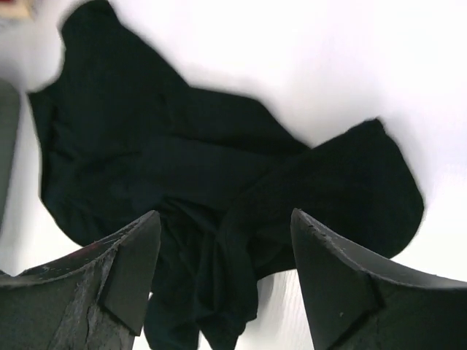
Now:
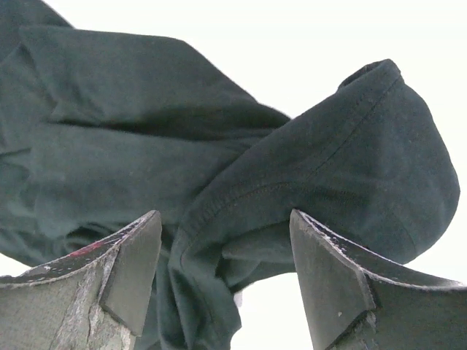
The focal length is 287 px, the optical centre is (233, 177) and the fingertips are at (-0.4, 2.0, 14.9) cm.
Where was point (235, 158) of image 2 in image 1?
[278, 167]
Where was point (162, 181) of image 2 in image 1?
[226, 176]
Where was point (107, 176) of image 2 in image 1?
[189, 170]
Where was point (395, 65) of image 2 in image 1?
[379, 122]
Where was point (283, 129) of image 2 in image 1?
[304, 154]
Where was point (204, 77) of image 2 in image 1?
[265, 121]
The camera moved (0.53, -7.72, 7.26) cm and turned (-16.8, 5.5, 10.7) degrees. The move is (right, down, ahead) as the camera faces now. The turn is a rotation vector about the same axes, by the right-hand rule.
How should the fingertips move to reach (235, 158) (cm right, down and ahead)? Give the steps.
In image 1: (278, 167)
Lens distortion: small
With the camera's turn undone = (278, 167) rotated by (16.8, -5.5, -10.7) degrees = (241, 74)
Disparity in y = 74 − 158 = -84 px
Pixels from centre = 74 − 177 = -103 px
Depth = (focal length × move down − pixels from centre × move ahead) ÷ disparity = (287 × (-7.72) − (-103) × 7.26) ÷ (-84) = (-2215.64 − (-747.78)) ÷ (-84) = -1467.86 ÷ (-84) = 17.5 cm
Right of the camera = (x − centre x) × depth ÷ focal length = (235 − 233) × 17.5 ÷ 287 = 0.1 cm
Down from the camera = (y − centre y) × depth ÷ focal length = (158 − 177) × 17.5 ÷ 287 = -1.2 cm
From the fingertips = (right, down, depth) − fingertips = (0.1, -1.2, 17.5) − (-0.4, 2.0, 14.9) = (0.5, -3.2, 2.6) cm
Between the fingers? no
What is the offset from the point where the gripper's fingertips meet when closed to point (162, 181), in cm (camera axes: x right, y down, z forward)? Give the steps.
In image 1: (226, 176)
Lens distortion: small
With the camera's turn undone = (226, 176) rotated by (16.8, -5.5, -10.7) degrees = (189, 93)
Disparity in y = 93 − 181 = -88 px
Pixels from centre = 93 − 177 = -84 px
Depth = (focal length × move down − pixels from centre × move ahead) ÷ disparity = (287 × (-7.72) − (-84) × 7.26) ÷ (-88) = (-2215.64 − (-609.84)) ÷ (-88) = -1605.8 ÷ (-88) = 18.2 cm
Right of the camera = (x − centre x) × depth ÷ focal length = (162 − 233) × 18.2 ÷ 287 = -4.5 cm
Down from the camera = (y − centre y) × depth ÷ focal length = (181 − 177) × 18.2 ÷ 287 = 0.3 cm
From the fingertips = (right, down, depth) − fingertips = (-4.5, 0.3, 18.2) − (-0.4, 2.0, 14.9) = (-4.1, -1.7, 3.3) cm
Between the fingers? no
